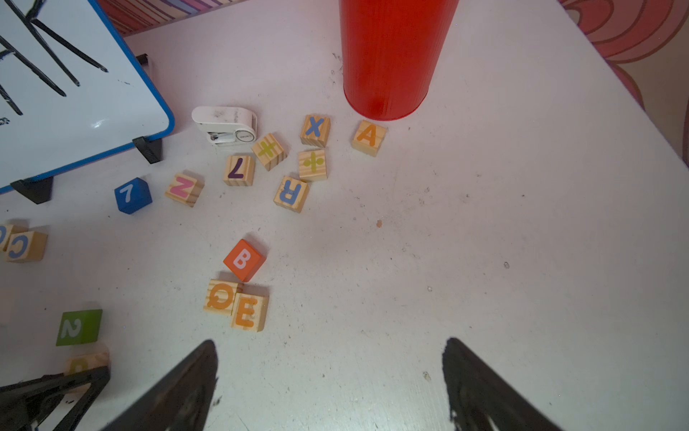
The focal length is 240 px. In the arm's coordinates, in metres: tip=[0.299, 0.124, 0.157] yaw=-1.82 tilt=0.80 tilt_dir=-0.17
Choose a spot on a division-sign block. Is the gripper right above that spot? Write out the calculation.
Division-sign block: at (183, 190)
Spot straight below the gripper: (347, 325)
Error right in the picture ~ -0.187 m
Error up in the picture ~ 0.132 m
Picture right, in the arm's axes = (cos(yaw), sin(yaw)) = (cos(-1.82), sin(-1.82)) = (-0.247, -0.969)
Picture up, in the arm's axes = (-sin(yaw), cos(yaw)) = (0.969, -0.247)
Move = error right * picture right + error up * picture up = -0.187 * (-0.247, -0.969) + 0.132 * (0.969, -0.247) = (0.174, 0.149) m
New position = tip + move = (0.299, 0.124) + (0.174, 0.149) = (0.473, 0.273) m
Length of the move = sqrt(0.174**2 + 0.149**2) = 0.229 m
Lined up (within 0.02 m)? 0.229 >= 0.02, so no
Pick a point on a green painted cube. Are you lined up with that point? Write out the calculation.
Green painted cube: at (80, 324)
Spot straight below the gripper: (347, 325)
Error right in the picture ~ -0.272 m
Error up in the picture ~ -0.002 m
Picture right, in the arm's axes = (cos(yaw), sin(yaw)) = (cos(-1.82), sin(-1.82)) = (-0.247, -0.969)
Picture up, in the arm's axes = (-sin(yaw), cos(yaw)) = (0.969, -0.247)
Move = error right * picture right + error up * picture up = -0.272 * (-0.247, -0.969) + (-0.002) * (0.969, -0.247) = (0.065, 0.264) m
New position = tip + move = (0.299, 0.124) + (0.065, 0.264) = (0.364, 0.388) m
Length of the move = sqrt(0.065**2 + 0.264**2) = 0.272 m
Lined up (within 0.02 m)? 0.272 >= 0.02, so no
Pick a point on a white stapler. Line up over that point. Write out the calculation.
White stapler: at (228, 124)
Spot straight below the gripper: (347, 325)
Error right in the picture ~ -0.132 m
Error up in the picture ~ 0.198 m
Picture right, in the arm's axes = (cos(yaw), sin(yaw)) = (cos(-1.82), sin(-1.82)) = (-0.247, -0.969)
Picture up, in the arm's axes = (-sin(yaw), cos(yaw)) = (0.969, -0.247)
Move = error right * picture right + error up * picture up = -0.132 * (-0.247, -0.969) + 0.198 * (0.969, -0.247) = (0.224, 0.079) m
New position = tip + move = (0.299, 0.124) + (0.224, 0.079) = (0.523, 0.203) m
Length of the move = sqrt(0.224**2 + 0.079**2) = 0.238 m
Lined up already (within 0.02 m)? 0.238 >= 0.02, so no
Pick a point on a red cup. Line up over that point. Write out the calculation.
Red cup: at (393, 32)
Spot straight below the gripper: (347, 325)
Error right in the picture ~ 0.045 m
Error up in the picture ~ 0.219 m
Picture right, in the arm's axes = (cos(yaw), sin(yaw)) = (cos(-1.82), sin(-1.82)) = (-0.247, -0.969)
Picture up, in the arm's axes = (-sin(yaw), cos(yaw)) = (0.969, -0.247)
Move = error right * picture right + error up * picture up = 0.045 * (-0.247, -0.969) + 0.219 * (0.969, -0.247) = (0.201, -0.098) m
New position = tip + move = (0.299, 0.124) + (0.201, -0.098) = (0.500, 0.026) m
Length of the move = sqrt(0.201**2 + (-0.098)**2) = 0.224 m
Lined up already (within 0.02 m)? 0.224 >= 0.02, so no
